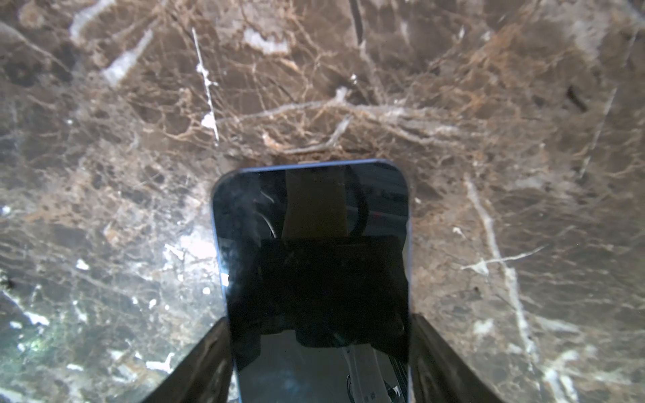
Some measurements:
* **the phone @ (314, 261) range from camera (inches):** 3.5
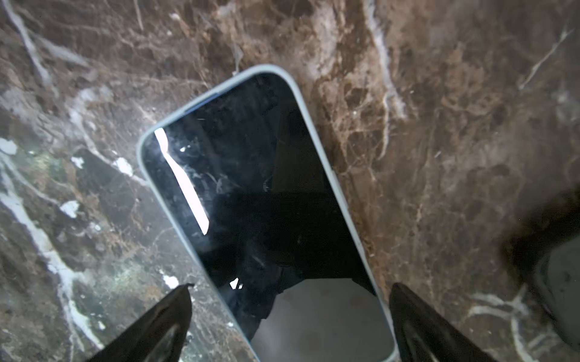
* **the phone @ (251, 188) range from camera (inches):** 3.7
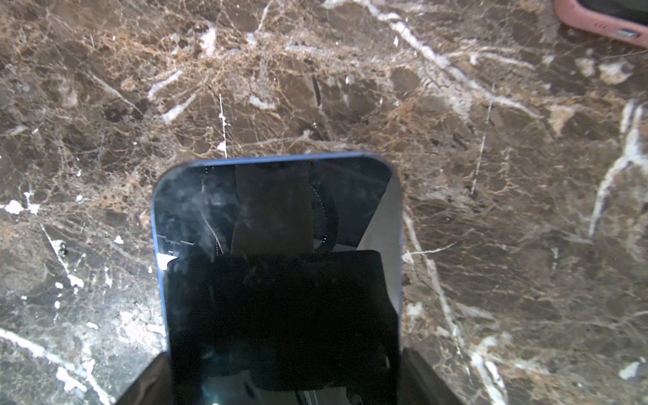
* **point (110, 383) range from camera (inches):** 5.9
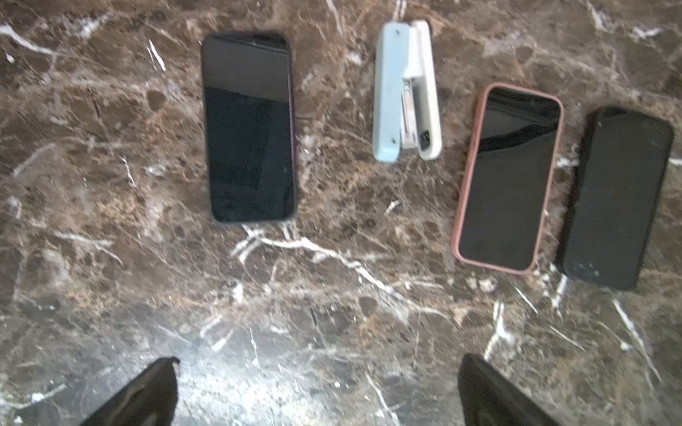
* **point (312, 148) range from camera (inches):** 9.9
